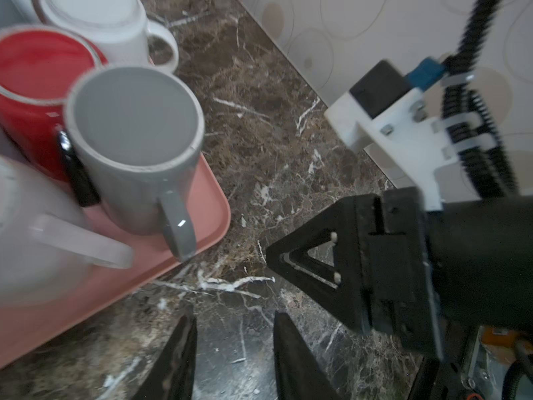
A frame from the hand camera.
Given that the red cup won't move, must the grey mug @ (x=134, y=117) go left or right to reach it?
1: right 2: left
2
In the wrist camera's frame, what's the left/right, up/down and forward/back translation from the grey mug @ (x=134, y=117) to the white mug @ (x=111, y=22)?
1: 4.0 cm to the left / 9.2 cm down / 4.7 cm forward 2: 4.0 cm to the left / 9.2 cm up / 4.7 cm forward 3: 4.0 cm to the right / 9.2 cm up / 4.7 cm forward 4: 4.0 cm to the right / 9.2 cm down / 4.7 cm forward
2
